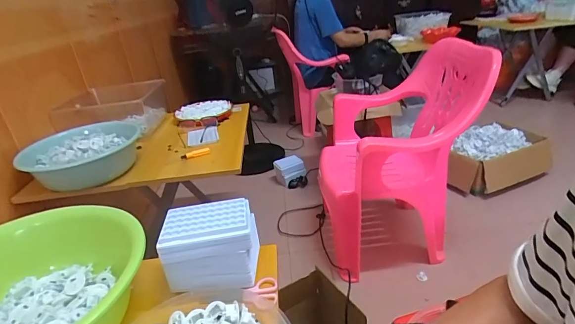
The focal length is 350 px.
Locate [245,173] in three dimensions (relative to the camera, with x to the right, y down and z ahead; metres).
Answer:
(-0.232, 0.062, 1.949)

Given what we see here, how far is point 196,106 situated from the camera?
4.199ft

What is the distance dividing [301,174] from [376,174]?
2.645 feet

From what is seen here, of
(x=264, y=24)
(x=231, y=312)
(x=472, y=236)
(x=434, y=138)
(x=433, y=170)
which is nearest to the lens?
(x=231, y=312)

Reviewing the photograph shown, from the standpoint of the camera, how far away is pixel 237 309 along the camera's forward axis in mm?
471

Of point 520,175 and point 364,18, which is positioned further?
point 364,18

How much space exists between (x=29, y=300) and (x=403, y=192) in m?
0.964

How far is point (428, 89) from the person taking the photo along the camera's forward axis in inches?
50.69

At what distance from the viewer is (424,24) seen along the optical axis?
220.8 cm

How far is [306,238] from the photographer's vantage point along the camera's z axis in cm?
138.3

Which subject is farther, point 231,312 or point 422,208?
point 422,208

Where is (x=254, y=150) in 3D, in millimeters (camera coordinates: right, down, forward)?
(-189, -67, 2023)

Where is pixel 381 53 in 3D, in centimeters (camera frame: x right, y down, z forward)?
(39.8, -45.6, 148.4)

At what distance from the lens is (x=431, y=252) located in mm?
1224

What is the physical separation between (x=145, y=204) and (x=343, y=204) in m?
0.644

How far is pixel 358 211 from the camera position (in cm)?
114.6

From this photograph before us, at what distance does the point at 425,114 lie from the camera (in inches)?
52.15

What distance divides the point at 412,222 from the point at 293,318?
65.6cm

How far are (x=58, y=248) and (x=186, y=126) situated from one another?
24.96 inches

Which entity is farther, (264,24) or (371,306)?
(264,24)

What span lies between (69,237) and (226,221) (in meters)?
0.283

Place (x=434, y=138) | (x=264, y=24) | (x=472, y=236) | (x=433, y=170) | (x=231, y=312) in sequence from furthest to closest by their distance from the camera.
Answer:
(x=264, y=24)
(x=472, y=236)
(x=433, y=170)
(x=434, y=138)
(x=231, y=312)

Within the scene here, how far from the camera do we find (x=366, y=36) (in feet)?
6.867
